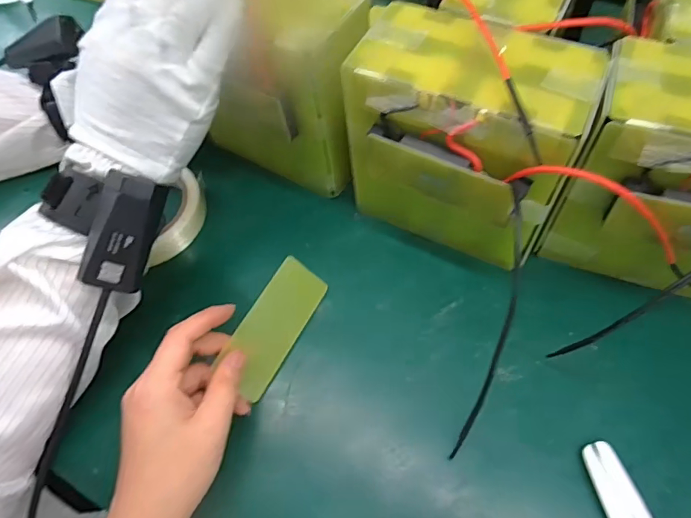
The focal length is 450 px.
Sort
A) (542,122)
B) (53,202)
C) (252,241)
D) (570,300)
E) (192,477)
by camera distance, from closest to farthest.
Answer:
(542,122)
(192,477)
(53,202)
(570,300)
(252,241)

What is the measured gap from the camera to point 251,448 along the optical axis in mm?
291

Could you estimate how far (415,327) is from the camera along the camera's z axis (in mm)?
335

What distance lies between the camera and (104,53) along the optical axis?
0.924 feet

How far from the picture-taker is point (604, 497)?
257 millimetres

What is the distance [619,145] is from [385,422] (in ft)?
0.72

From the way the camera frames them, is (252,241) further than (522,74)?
Yes

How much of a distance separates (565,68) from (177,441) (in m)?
0.30

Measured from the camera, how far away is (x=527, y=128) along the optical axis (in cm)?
22.5

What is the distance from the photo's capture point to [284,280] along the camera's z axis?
1.079 feet

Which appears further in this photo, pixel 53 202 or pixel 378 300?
pixel 378 300

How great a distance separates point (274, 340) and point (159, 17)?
0.708ft

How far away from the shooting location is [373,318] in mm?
342

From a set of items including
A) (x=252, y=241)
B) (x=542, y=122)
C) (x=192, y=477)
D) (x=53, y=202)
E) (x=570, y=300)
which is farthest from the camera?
(x=252, y=241)

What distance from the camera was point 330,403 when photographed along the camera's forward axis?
0.31 m

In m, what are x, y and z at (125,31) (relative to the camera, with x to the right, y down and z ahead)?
(-0.129, -0.135, 0.277)

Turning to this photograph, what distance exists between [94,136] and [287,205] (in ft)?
0.50

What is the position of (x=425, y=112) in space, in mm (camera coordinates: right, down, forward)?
(46, -83, 255)

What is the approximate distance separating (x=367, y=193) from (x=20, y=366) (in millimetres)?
249

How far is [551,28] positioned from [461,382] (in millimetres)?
232

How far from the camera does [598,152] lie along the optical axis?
239 mm

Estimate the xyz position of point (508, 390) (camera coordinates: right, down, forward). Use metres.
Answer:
(0.111, 0.090, 0.302)
